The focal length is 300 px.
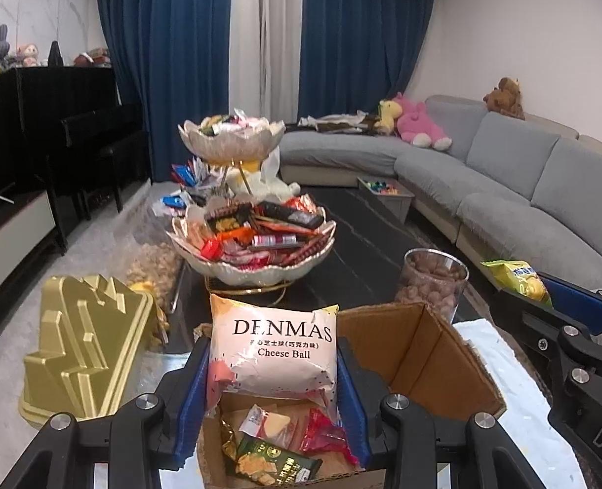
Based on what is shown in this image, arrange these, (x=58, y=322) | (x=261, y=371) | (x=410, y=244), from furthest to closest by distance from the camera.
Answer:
(x=410, y=244)
(x=58, y=322)
(x=261, y=371)

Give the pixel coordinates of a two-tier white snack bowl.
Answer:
(251,253)

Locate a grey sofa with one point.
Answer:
(547, 199)

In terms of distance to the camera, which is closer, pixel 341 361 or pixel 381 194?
pixel 341 361

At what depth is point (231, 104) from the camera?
2.228 metres

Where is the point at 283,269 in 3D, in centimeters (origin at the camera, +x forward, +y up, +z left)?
(41.6, -3.5, 2.4)

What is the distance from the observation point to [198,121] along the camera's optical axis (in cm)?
220.7

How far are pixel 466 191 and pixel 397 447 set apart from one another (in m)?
1.429

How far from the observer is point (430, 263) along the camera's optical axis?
423 mm

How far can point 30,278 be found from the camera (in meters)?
1.044

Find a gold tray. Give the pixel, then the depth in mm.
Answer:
(88, 347), 220 mm

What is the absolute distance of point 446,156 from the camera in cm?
194.8

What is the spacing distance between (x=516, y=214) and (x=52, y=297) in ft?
4.397

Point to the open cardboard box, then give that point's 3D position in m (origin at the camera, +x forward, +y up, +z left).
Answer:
(423,352), at (0.298, -0.114, -0.137)

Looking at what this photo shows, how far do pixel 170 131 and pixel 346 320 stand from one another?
2.432m

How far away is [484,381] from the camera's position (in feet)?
0.682

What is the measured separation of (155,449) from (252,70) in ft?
8.392

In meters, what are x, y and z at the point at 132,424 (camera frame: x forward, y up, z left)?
(0.058, -0.045, 0.042)

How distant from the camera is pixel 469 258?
1230 millimetres

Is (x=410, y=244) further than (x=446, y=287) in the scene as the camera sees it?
Yes

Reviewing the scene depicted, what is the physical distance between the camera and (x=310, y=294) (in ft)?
1.770
